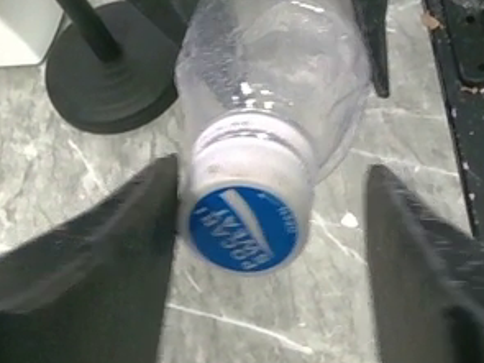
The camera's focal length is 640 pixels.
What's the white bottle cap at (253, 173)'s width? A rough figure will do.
0.03 meters
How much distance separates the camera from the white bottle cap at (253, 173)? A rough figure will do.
0.14 meters
